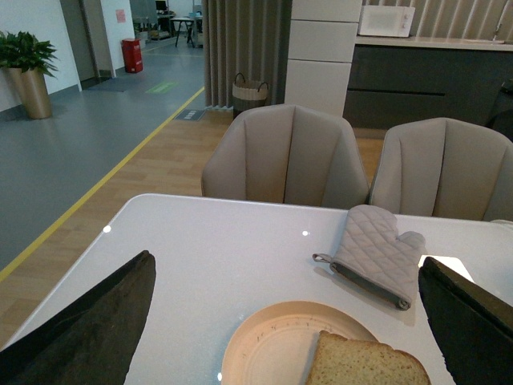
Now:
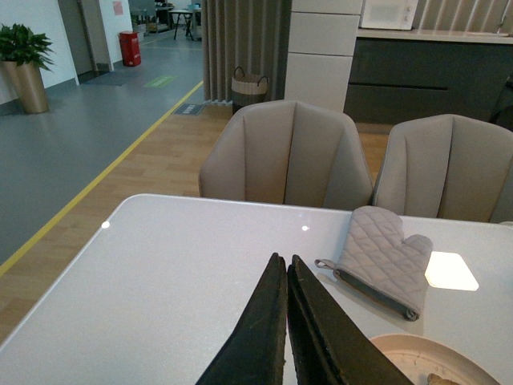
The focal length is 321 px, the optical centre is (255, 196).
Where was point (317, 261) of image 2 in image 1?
[314, 256]
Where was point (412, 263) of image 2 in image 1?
[405, 257]
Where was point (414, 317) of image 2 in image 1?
[406, 306]
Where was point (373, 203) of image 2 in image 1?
[369, 202]
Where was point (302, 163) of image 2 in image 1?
[301, 164]
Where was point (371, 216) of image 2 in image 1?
[366, 214]
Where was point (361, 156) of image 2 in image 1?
[358, 158]
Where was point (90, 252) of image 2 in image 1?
[98, 247]
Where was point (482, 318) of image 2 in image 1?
hidden
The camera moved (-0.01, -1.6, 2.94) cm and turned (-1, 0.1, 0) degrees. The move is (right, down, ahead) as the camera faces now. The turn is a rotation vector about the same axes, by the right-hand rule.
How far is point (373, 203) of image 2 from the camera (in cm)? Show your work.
In image 1: (369, 202)
Lens distortion: small
Corrected for the turn = (369, 202) rotated by (1, -0.1, 0) degrees = (368, 196)
Shift in y = 196 − 203 = -7 px, too small to triangulate
Depth ≈ 78.3 cm
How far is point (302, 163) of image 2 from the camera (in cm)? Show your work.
In image 1: (301, 164)
Lens distortion: small
Corrected for the turn = (301, 164) rotated by (1, -0.1, 0) degrees = (301, 158)
Shift in y = 158 − 163 = -5 px, too small to triangulate
Depth ≈ 85.0 cm
